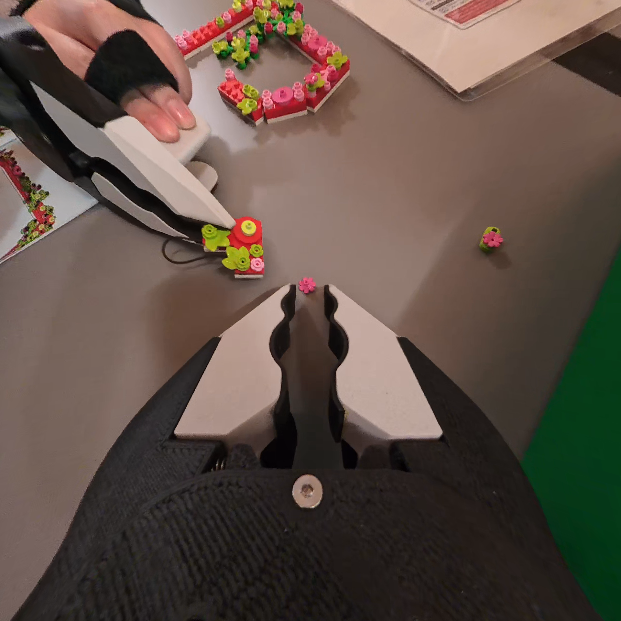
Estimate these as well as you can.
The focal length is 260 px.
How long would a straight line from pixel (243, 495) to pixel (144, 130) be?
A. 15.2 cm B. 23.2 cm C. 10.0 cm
A
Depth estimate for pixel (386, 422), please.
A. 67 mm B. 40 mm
A
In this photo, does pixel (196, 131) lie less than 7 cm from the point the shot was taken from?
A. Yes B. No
B
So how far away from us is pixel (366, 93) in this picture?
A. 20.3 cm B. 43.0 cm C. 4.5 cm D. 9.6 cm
A
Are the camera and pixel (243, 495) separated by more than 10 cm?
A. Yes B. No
B
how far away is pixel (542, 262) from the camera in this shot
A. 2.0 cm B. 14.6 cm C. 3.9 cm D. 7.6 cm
B
